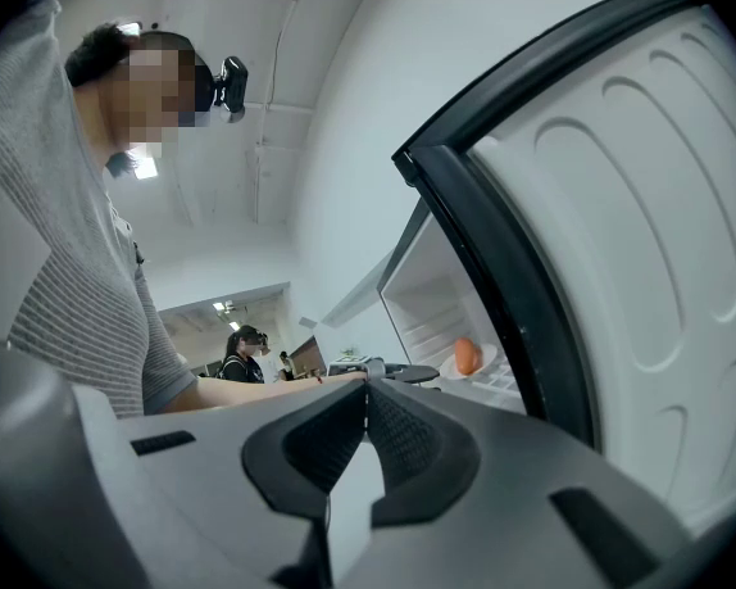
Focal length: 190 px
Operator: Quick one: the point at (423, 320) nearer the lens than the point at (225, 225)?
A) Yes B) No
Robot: A) Yes
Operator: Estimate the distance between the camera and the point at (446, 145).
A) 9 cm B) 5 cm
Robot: A) 9 cm
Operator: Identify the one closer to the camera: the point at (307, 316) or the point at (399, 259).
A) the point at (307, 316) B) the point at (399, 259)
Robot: B) the point at (399, 259)
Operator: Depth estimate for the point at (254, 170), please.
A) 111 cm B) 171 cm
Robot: B) 171 cm
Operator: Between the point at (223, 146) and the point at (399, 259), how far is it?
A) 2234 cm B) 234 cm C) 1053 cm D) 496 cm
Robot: B) 234 cm
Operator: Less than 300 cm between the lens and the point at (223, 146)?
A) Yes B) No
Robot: A) Yes
